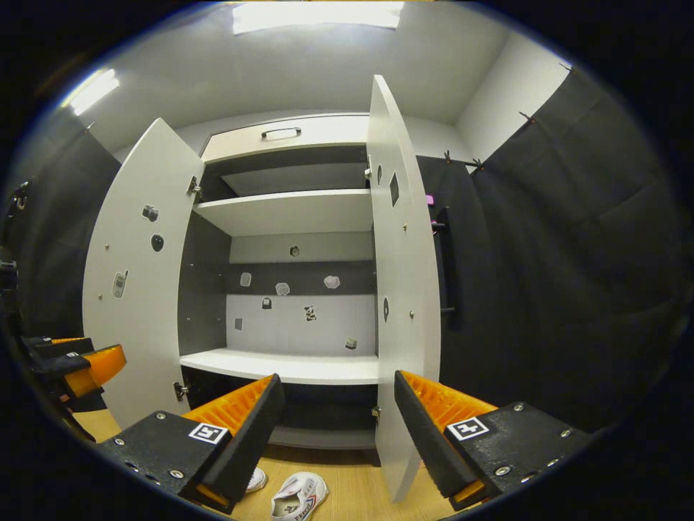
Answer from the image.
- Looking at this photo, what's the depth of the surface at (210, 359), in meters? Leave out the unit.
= 0.461
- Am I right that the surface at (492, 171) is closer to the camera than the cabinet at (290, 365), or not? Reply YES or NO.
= NO
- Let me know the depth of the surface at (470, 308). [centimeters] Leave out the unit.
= 79.6
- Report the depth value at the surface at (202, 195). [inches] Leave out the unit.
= 20.8
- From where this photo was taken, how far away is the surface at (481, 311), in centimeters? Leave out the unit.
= 78.5
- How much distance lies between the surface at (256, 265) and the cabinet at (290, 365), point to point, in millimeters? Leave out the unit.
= 405
